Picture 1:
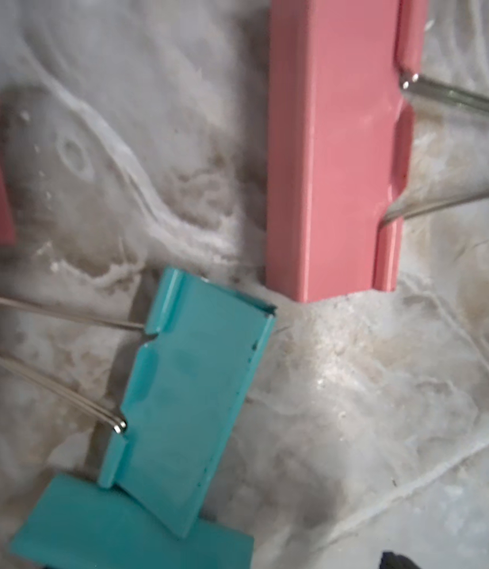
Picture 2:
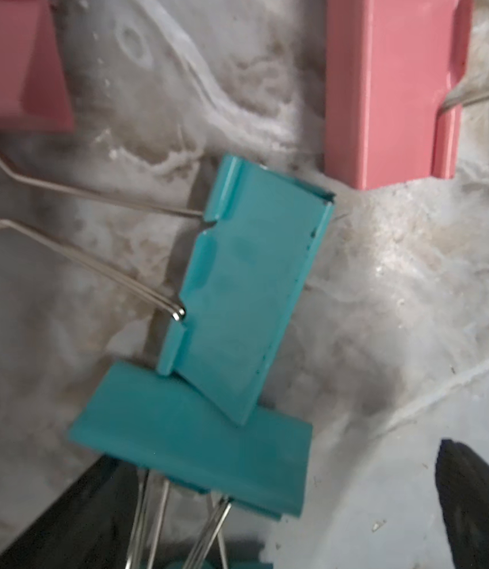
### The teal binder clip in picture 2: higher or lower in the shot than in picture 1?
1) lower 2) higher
2

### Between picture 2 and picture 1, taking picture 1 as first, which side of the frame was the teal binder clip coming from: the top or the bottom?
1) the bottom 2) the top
1

